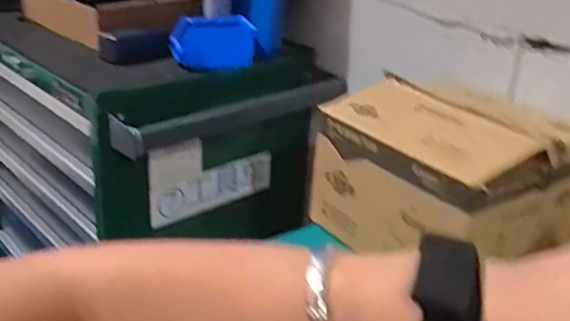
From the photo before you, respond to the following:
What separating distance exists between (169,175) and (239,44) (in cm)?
25.8

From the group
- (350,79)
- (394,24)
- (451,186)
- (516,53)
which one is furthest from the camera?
(350,79)

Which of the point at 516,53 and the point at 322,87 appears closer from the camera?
the point at 516,53

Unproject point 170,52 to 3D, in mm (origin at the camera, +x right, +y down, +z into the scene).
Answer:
(-205, -193, 1142)

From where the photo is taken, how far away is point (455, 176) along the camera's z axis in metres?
0.70

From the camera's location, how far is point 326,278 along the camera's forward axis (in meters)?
0.27

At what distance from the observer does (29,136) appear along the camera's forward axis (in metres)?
1.58

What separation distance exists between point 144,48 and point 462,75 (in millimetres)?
541

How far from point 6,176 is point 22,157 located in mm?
104

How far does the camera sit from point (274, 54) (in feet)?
3.84

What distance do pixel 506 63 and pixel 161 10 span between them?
1.898ft

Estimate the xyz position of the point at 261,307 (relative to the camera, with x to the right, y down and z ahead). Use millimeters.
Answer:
(-10, 63, 282)

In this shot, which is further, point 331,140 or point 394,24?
point 394,24

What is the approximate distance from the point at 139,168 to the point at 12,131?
69.9 centimetres

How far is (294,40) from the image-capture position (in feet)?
3.85

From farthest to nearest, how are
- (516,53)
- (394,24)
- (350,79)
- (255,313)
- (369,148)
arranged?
(350,79) > (394,24) > (516,53) > (369,148) > (255,313)

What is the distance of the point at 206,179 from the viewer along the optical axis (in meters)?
1.13

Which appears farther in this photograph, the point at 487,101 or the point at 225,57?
the point at 225,57

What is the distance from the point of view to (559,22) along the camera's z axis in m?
0.82

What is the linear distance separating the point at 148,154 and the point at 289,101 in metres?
0.26

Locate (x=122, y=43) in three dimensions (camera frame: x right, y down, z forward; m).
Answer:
(-0.288, -0.206, 1.117)

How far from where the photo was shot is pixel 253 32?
111.5 cm

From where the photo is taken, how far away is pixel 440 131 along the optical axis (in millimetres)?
753
